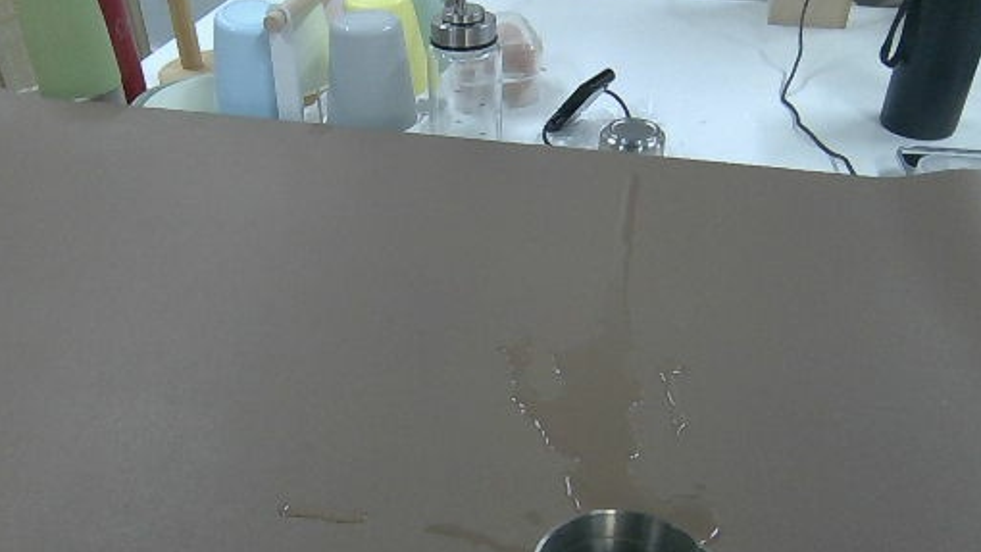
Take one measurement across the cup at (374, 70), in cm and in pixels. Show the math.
Physical size ≈ 6.2 cm
Opposite edges: (329, 70), (408, 70)
Size in pixels = 408 - 329 = 79 px
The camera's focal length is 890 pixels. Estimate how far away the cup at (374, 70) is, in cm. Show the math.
Distance = focal length · physical size / size in pixels = 890 · 6.2 / 79 = 69.8 cm
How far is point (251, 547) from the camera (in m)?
0.37
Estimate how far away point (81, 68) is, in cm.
77.2
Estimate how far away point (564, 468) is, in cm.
40.1
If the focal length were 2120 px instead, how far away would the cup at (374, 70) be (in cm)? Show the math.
Distance = focal length · physical size / size in pixels = 2120 · 6.2 / 79 = 166.4 cm
